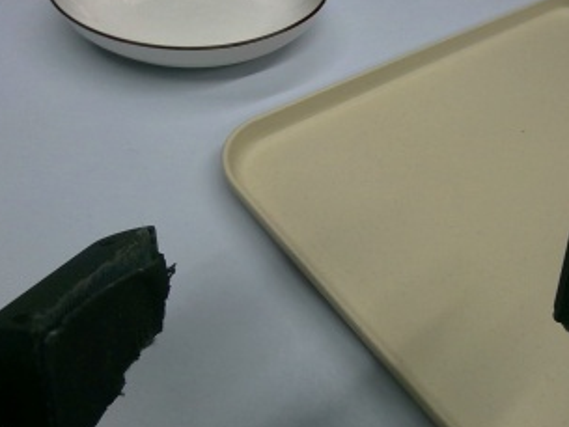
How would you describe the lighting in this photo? Dim and soft, with faint shadows
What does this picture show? A beige tray with a raised rim and part of a white dish with a dark rim sit on a pale surface, with dark gripper fingers at the edges.
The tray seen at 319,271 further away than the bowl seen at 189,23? No
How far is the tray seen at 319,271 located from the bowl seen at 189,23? ~21.6 centimetres
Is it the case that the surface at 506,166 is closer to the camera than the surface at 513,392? No
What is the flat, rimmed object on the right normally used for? It is normally used for carrying or holding items such as food and dishes.
